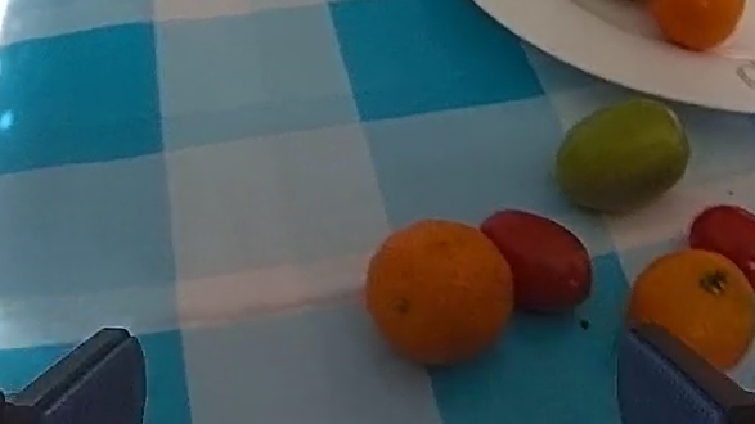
Would a gripper starting at the right edge of the image have less or more risk of hitting the red fruit at 549,266 than one at the left edge?
more

Which is nearer to bumping into the top border of the picture: the red fruit at 549,266 or the green fruit at 628,149?
the green fruit

If a printer prints this photo starting from its bottom edge, which of the red fruit at 549,266 or the green fruit at 628,149 gets printed first?
the red fruit

Scanning this image right to left, as in Arabic, would you reach the green fruit at 628,149 after or before the centre?
before

